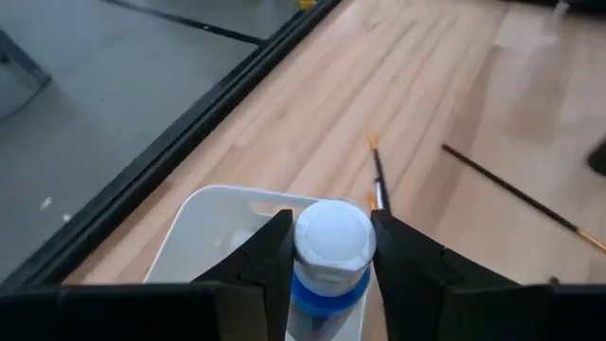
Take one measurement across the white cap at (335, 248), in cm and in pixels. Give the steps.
True size ≈ 3.2 cm
Edges: (335, 200), (335, 296)
Apparent size = 296 - 200 = 96 px
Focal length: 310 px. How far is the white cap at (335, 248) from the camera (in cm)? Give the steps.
Distance from the camera = focal length × true size / apparent size = 310 × 3.2 / 96 = 10.3 cm
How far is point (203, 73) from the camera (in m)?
1.884
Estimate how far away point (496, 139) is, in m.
0.317
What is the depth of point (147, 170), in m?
0.331
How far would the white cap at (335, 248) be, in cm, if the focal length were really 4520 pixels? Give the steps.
Distance from the camera = focal length × true size / apparent size = 4520 × 3.2 / 96 = 150.7 cm
